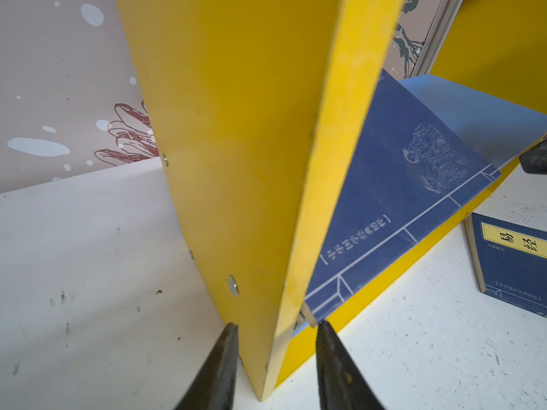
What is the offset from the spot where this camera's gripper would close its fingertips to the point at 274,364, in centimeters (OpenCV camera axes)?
(0.0, 3.3, 3.3)

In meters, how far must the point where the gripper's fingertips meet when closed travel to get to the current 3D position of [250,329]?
0.043

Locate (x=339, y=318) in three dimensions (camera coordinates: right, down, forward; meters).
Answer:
(0.070, 0.113, 0.247)

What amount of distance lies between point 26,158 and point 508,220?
0.781 meters

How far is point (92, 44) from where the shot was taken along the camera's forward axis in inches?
12.70

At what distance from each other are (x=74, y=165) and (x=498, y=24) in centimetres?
70.9

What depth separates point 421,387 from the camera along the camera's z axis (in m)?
0.221

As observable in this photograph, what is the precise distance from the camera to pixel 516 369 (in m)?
0.237

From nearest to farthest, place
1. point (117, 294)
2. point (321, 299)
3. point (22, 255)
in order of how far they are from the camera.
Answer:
point (321, 299)
point (117, 294)
point (22, 255)

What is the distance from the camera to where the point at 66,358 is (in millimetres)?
219

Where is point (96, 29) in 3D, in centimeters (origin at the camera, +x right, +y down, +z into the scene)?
(-24.5, -22.6, 31.7)

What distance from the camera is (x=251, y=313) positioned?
11.8 centimetres

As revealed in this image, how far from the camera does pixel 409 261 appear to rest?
0.305 metres

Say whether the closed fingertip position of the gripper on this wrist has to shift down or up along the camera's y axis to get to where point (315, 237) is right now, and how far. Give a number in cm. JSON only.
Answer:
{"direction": "up", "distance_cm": 4.1}

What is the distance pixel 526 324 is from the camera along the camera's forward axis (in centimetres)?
27.0

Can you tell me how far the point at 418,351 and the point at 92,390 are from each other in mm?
310

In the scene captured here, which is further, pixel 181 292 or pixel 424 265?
pixel 424 265

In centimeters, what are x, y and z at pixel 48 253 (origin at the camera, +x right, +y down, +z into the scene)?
(-27.6, 5.5, 28.8)

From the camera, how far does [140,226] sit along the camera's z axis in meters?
0.325

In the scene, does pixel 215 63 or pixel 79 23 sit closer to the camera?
pixel 215 63

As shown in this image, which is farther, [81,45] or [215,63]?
[81,45]

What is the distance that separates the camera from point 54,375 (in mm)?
210

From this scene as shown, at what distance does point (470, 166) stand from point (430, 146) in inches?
1.19

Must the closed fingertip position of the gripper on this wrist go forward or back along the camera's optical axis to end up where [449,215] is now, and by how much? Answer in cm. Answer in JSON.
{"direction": "forward", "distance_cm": 4.4}

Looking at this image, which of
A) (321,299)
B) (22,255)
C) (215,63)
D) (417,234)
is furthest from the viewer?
(22,255)

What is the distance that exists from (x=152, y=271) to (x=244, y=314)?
0.198 meters

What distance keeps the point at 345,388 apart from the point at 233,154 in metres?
0.068
